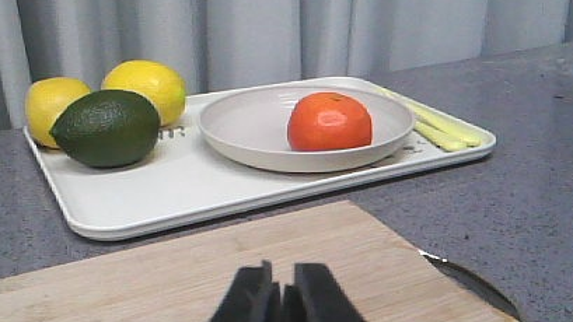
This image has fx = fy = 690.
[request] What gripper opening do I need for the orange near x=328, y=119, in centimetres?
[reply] About 6.8 cm.
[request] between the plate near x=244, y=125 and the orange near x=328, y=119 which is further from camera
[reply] The plate.
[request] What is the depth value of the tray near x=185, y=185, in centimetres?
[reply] About 55.2 cm.
